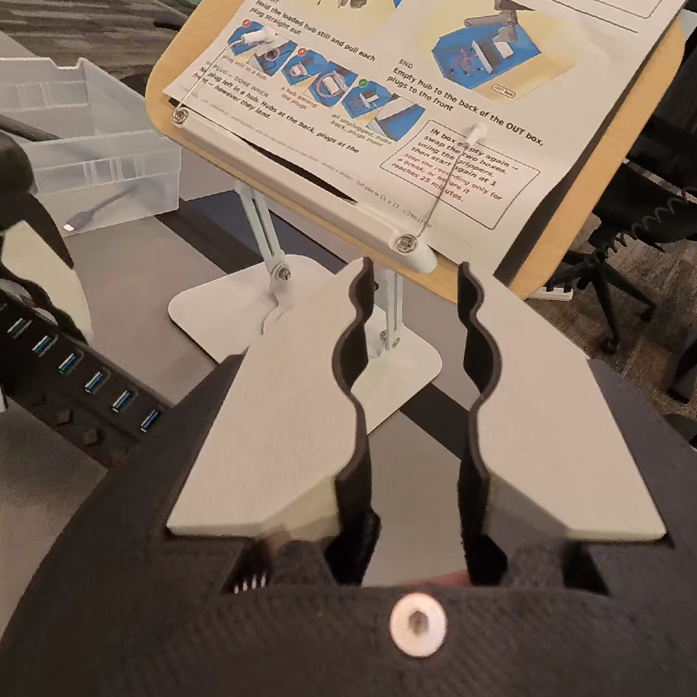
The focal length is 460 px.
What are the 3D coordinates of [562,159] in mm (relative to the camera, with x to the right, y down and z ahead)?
(129, -114, 249)

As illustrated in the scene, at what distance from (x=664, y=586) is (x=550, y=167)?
252mm

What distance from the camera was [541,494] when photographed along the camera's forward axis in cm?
6.6

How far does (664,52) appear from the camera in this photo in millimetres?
236

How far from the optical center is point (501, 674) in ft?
0.154

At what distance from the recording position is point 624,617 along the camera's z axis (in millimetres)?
49

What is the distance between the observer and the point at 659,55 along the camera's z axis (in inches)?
9.31

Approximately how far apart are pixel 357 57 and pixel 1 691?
34.7cm

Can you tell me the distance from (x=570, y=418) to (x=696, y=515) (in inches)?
0.88

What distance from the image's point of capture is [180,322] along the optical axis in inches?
16.94

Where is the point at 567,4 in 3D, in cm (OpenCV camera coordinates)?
(14.1, -22.2, 25.9)

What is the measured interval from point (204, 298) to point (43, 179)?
17.0 centimetres

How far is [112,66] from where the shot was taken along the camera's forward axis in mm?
2849

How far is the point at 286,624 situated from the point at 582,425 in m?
0.054

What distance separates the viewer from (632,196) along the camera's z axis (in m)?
1.413

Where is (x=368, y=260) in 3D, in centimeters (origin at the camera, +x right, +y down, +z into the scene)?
(0.7, -2.7, 13.9)

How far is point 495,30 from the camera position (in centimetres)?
27.3
